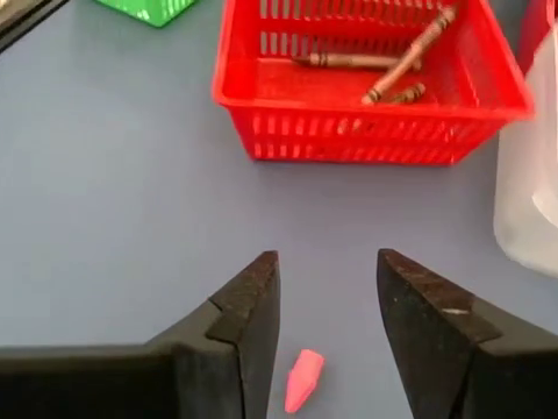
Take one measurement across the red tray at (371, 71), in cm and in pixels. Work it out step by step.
Physical size ≈ 15.0 cm
Opposite edges: (214, 82), (522, 82)
Apparent size = 522 − 214 = 308 px
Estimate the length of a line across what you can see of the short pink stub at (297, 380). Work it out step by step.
Physical size ≈ 1.3 cm
Opposite edges: (287, 374), (314, 390)
Apparent size = √((314 − 287)² + (390 − 374)²) = 31 px
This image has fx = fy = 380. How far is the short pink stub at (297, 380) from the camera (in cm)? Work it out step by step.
Depth = focal length × physical size / apparent size = 380 × 1.3 / 31 = 15.9 cm
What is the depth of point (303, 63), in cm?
26.0
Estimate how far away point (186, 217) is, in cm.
20.2
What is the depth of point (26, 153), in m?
0.22
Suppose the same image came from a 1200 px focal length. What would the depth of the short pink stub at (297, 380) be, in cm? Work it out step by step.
Depth = focal length × physical size / apparent size = 1200 × 1.3 / 31 = 50.3 cm
